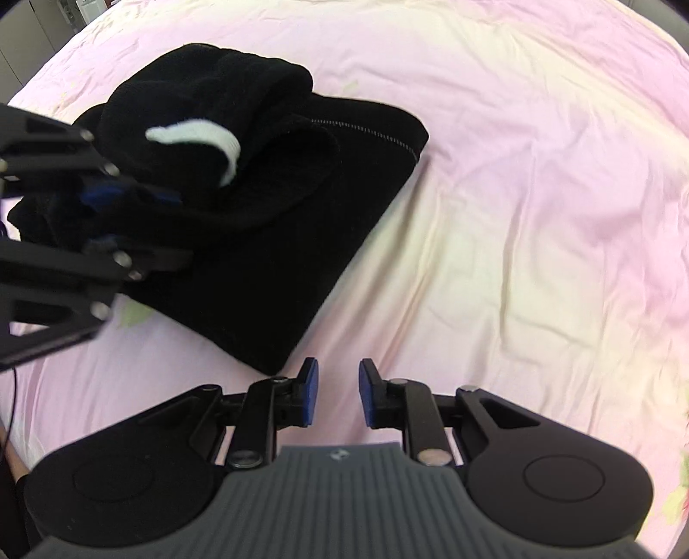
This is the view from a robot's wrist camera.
> what is distance of the surface at <562, 331> to the camera
In cm, please. Answer in a sentence.
The camera is 19.5 cm from the surface at <562, 331>.
> Which is nearest the camera out of the surface at <108, 404> and the surface at <546, 113>? Answer in a sentence.
The surface at <108, 404> is in front.
> Does the gap between the lens and the surface at <413, 187> exceed 50 cm? Write 1 for yes and 0 for no.
0
> Checking: how far is the surface at <72, 331> from my camera right now in cm? Tell me briefly.
Maybe 9.7 cm.
> distance camera the surface at <526, 206>
In cm, please. Answer in a sentence.
Its depth is about 22.8 cm.
> What's the camera depth reading for the surface at <410, 136> in cm? Answer in a sentence.
That's 24.7 cm.
> How far is the surface at <413, 187> from the surface at <546, 113> in cm? Tell me briefly.
21.5 cm
